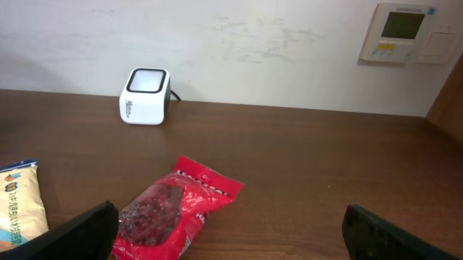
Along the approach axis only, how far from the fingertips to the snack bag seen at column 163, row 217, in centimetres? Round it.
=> Around 12 centimetres
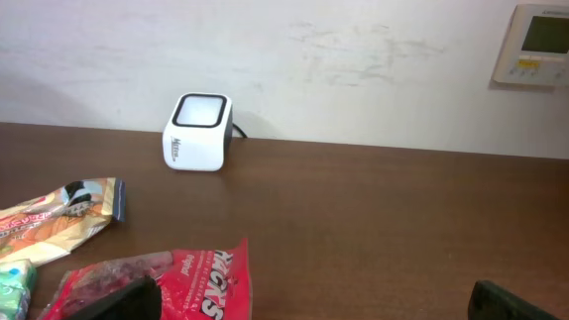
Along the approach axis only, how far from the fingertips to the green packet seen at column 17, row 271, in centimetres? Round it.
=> Around 14 centimetres
